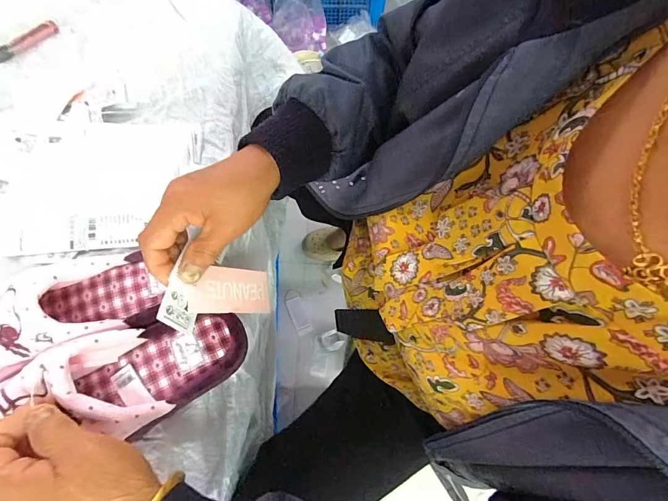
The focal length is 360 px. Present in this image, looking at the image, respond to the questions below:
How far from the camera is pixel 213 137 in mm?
456

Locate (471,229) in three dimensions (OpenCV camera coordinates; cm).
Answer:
(8.3, -1.3, 21.8)

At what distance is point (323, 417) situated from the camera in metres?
0.506

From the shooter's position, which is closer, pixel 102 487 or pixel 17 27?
pixel 102 487

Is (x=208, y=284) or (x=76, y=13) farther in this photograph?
(x=76, y=13)

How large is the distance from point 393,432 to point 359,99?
0.420 meters

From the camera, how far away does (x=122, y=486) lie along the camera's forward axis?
0.748ft

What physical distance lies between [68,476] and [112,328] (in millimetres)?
130

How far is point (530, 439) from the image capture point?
0.622 ft

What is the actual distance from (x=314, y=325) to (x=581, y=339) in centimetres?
76.3

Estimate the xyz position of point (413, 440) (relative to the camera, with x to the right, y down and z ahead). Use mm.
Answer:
(106, 252, 476)

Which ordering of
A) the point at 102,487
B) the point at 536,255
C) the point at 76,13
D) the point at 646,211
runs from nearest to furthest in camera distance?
the point at 646,211 → the point at 536,255 → the point at 102,487 → the point at 76,13

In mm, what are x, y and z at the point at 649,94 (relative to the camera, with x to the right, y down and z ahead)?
(128, -63, 145)

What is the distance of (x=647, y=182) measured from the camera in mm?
144

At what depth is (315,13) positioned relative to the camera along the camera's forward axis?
3.760 feet

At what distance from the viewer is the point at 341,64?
32.8 cm

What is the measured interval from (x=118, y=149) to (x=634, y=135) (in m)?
0.479

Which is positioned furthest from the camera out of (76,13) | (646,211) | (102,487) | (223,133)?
(76,13)

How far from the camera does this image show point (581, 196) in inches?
6.49

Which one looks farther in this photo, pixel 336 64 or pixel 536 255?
pixel 336 64

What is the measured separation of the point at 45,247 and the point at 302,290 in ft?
1.938

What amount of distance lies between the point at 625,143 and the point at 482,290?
0.098 m

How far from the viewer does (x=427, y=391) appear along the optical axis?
270 millimetres
